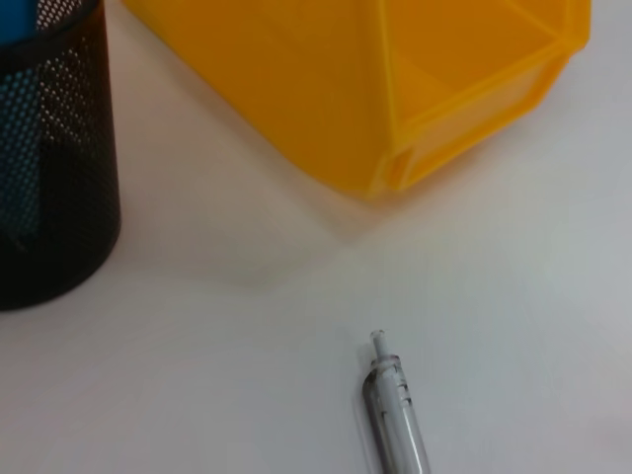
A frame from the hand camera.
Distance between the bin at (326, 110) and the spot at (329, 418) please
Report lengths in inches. ~4.5 in.
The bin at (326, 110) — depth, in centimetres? ~23.2 cm.
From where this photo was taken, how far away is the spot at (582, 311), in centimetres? ~25.5 cm.
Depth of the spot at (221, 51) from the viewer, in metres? ~0.270 m.
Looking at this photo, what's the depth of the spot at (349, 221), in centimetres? ~26.2 cm.
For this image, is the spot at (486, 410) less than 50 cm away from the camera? Yes.
